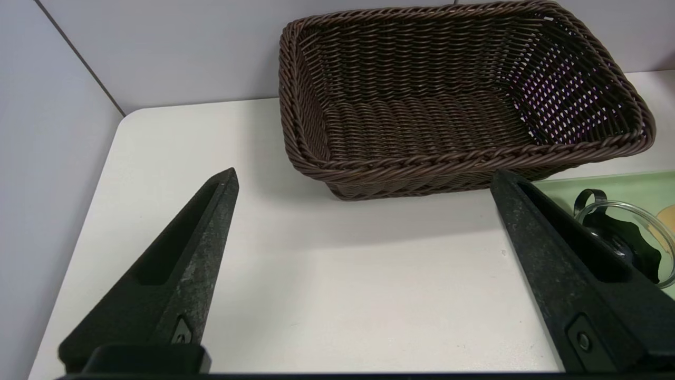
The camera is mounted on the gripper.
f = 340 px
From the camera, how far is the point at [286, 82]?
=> about 300 mm
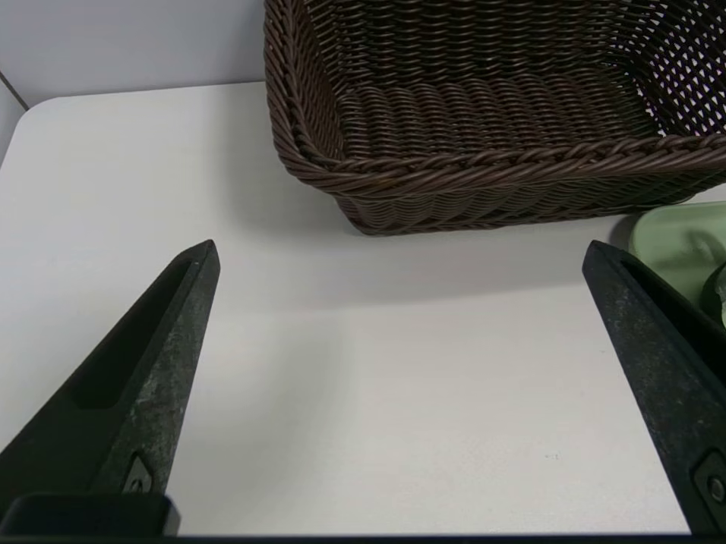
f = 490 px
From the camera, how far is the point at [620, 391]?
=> about 268 mm
